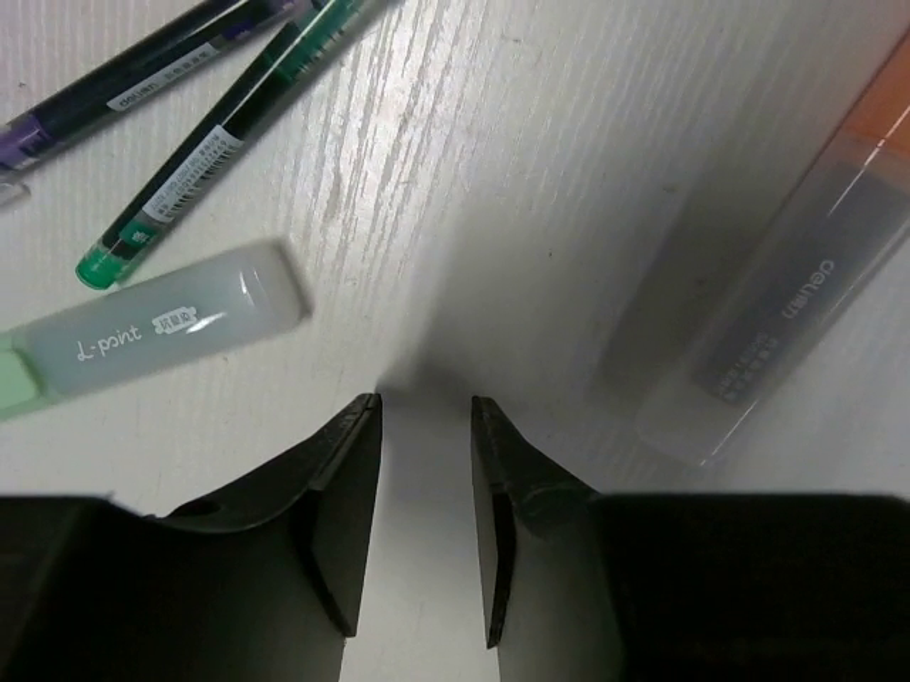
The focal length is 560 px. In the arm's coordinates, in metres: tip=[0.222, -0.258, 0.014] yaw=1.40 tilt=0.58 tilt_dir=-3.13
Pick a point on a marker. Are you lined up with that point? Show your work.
Marker: at (299, 49)
Where the gripper would land: (426, 403)
Offset right in the picture ≈ -0.026 m
Offset up in the picture ≈ 0.087 m
Picture right, in the arm's axes = (cos(yaw), sin(yaw)) = (cos(1.40), sin(1.40)) = (0.170, 0.985)
Picture up, in the arm's axes = (-sin(yaw), cos(yaw)) = (-0.985, 0.170)
Move = offset right * picture right + offset up * picture up = -0.026 * (0.170, 0.985) + 0.087 * (-0.985, 0.170) = (-0.090, -0.011) m
Goal = tip + move = (0.222, -0.258) + (-0.090, -0.011) = (0.132, -0.269) m
Length of the move = sqrt((-0.090)^2 + (-0.011)^2) = 0.091 m
Lined up (within 0.02 m)? 0.091 >= 0.02, so no
